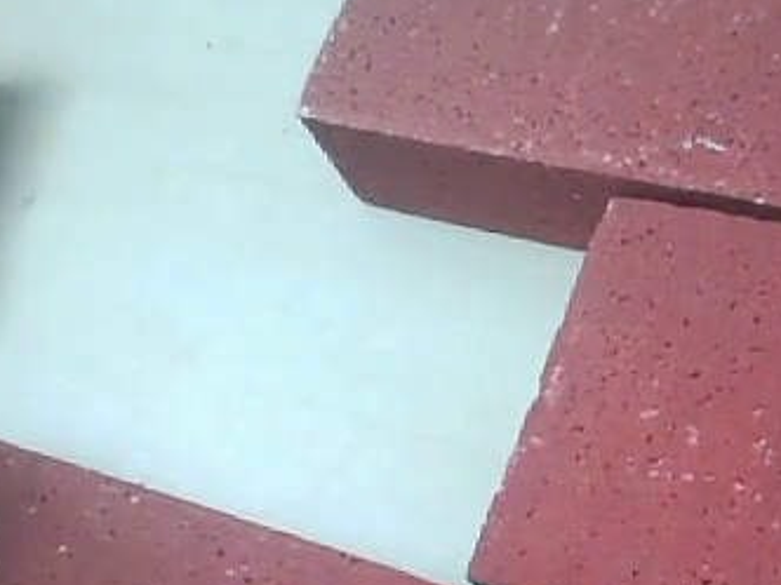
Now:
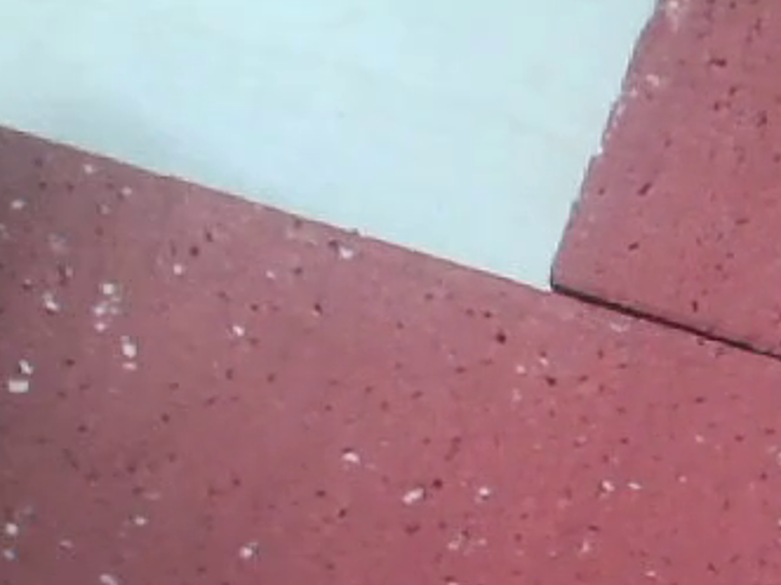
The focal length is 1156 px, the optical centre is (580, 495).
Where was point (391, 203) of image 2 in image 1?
[380, 516]
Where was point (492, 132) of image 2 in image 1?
[452, 464]
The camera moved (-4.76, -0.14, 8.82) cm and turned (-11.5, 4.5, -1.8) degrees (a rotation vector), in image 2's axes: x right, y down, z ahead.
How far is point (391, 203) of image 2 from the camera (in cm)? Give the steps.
Same point in image 1: (380, 516)
Lens distortion: small
With the camera's turn undone = (380, 516) rotated by (11.5, -4.5, 1.8) degrees = (283, 272)
Disparity in x = 283 - 391 = -108 px
Pixels from centre = 283 - 580 = -297 px
Depth = (focal length * move right - pixels from centre * move ahead) / disparity = (1156 * (-4.76) - (-297) * 8.82) / (-108) = (-5502.56 - (-2619.54)) / (-108) = -2883.02 / (-108) = 26.7 cm
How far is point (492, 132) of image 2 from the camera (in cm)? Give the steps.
Same point in image 1: (452, 464)
Lens distortion: small
With the camera's turn undone = (452, 464) rotated by (11.5, -4.5, 1.8) degrees = (359, 220)
Disparity in x = 359 - 492 = -133 px
Pixels from centre = 359 - 580 = -221 px
Depth = (focal length * move right - pixels from centre * move ahead) / disparity = (1156 * (-4.76) - (-221) * 8.82) / (-133) = (-5502.56 - (-1949.22)) / (-133) = -3553.34 / (-133) = 26.7 cm
